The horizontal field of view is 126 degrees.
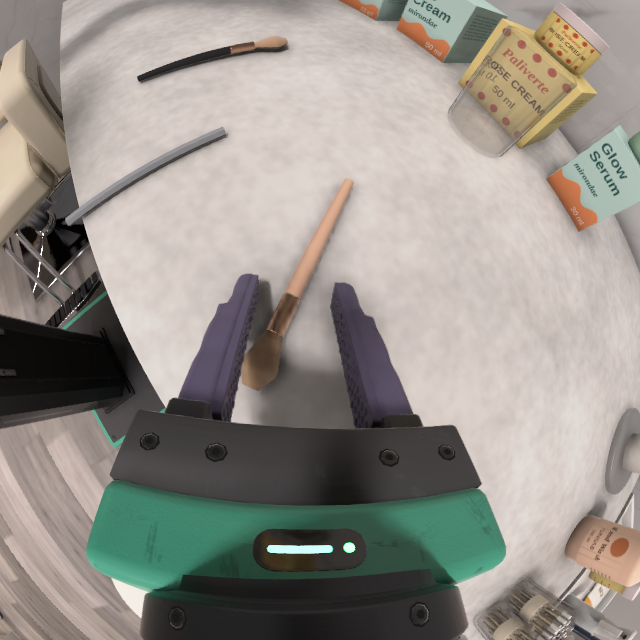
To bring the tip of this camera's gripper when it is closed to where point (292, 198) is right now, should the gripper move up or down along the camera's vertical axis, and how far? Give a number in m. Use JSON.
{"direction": "up", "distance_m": 0.071}

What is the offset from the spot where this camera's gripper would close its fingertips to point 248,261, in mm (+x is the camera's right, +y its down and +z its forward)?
(-33, -22, 18)

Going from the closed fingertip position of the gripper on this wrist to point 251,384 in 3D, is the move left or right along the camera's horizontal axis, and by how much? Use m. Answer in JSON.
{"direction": "left", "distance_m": 0.026}

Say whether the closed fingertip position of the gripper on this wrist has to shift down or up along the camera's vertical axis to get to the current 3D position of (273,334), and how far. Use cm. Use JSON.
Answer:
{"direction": "down", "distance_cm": 2.5}

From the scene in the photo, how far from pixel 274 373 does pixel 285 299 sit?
0.044 m

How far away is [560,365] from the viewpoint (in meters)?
0.215

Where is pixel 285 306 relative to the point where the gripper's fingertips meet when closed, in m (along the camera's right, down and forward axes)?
(-0.006, 0.009, 0.004)

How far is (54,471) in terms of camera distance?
28.97 inches

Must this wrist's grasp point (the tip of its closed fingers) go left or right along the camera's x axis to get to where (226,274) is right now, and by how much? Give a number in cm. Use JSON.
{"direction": "left", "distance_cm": 4.7}

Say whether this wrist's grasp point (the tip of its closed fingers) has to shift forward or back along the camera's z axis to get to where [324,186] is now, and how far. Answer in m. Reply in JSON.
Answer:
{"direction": "forward", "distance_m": 0.035}

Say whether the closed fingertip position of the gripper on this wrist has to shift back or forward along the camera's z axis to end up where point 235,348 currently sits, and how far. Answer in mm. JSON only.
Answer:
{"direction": "back", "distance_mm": 67}

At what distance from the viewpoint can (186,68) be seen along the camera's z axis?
0.675 ft

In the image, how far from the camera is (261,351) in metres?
0.165

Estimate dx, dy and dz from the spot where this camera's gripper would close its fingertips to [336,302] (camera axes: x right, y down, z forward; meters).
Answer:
(0.023, 0.008, -0.015)

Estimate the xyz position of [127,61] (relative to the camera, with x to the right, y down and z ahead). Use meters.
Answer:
(-0.240, -0.322, 0.199)

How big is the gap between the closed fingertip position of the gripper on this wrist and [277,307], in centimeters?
1.6

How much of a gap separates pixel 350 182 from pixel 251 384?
0.155 metres

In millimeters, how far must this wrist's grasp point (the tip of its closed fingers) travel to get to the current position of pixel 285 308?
12

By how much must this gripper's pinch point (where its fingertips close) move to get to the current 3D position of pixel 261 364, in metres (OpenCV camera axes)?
(-0.019, 0.042, -0.004)
